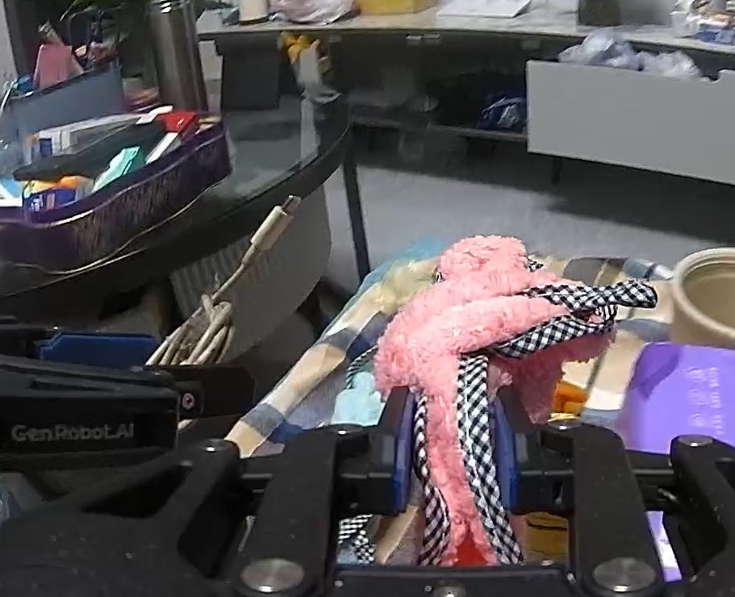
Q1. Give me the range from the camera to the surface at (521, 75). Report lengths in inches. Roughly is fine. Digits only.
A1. 55

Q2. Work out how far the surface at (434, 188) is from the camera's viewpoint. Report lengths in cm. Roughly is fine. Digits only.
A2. 160

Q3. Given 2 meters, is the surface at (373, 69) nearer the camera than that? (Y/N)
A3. Y

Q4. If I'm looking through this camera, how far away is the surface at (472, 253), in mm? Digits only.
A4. 160

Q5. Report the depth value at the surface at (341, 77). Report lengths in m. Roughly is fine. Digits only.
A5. 1.62

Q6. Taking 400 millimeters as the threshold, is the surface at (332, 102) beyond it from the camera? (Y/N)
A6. Y

